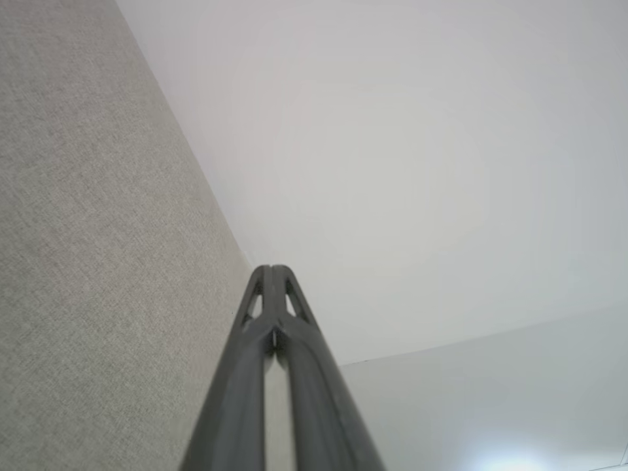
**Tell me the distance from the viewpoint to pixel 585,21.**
43.2 cm

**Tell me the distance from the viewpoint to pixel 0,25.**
16.6 cm

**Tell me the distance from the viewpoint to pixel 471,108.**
51.2 cm

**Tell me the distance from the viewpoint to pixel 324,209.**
63.5 cm

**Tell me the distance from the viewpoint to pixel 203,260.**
32.9 cm

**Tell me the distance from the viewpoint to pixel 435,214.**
62.4 cm

